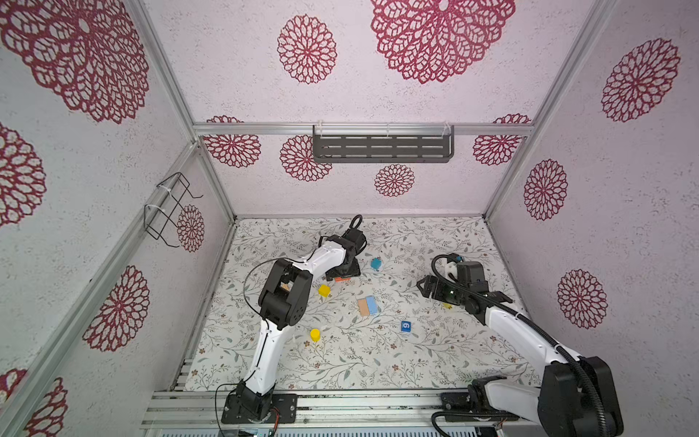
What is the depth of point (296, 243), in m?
1.143
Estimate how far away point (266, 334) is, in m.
0.606
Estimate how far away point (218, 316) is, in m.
0.932
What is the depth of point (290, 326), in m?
0.594
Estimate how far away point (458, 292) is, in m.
0.730
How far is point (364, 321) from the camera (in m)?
0.926
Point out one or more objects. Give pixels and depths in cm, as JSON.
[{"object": "yellow wooden cylinder", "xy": [315, 334], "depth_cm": 86.8}]
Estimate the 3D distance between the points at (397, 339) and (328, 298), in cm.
27.4
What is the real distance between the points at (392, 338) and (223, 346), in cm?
54.7
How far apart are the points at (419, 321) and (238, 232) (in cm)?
83.0
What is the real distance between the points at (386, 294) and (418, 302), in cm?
11.7
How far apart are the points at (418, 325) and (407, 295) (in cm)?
11.2
